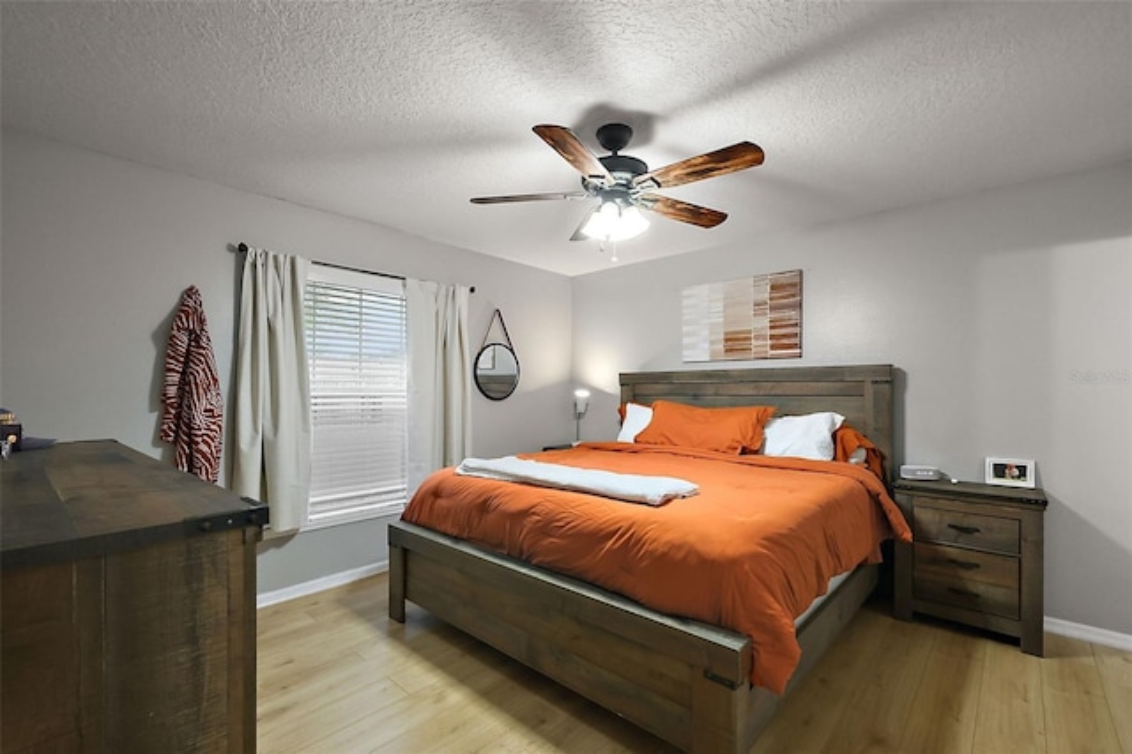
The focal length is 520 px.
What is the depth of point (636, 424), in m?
4.084
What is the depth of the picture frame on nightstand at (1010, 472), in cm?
277.7
